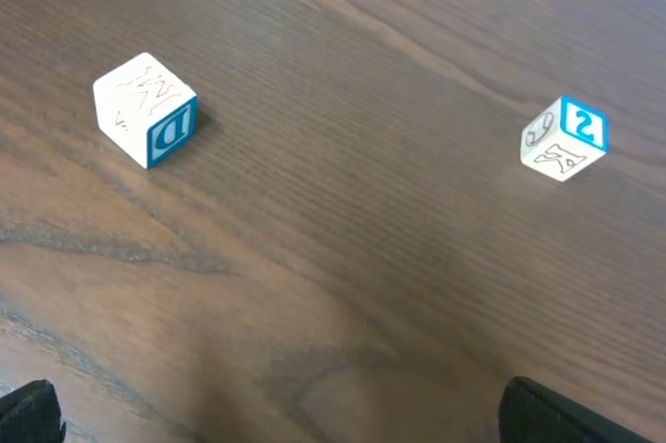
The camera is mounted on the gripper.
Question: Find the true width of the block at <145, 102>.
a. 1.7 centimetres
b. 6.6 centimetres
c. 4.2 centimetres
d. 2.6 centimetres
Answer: c.

